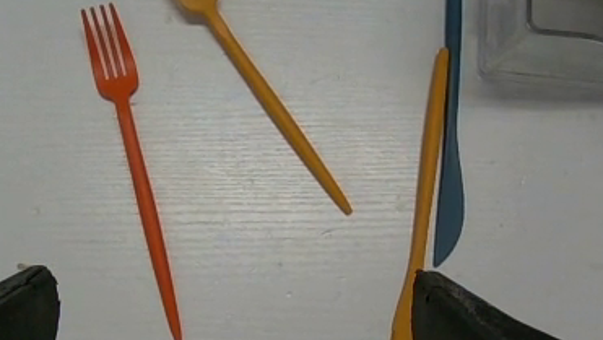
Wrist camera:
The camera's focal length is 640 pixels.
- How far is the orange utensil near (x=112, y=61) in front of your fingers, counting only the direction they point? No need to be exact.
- approx. 8 inches
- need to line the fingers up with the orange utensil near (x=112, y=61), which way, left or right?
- left
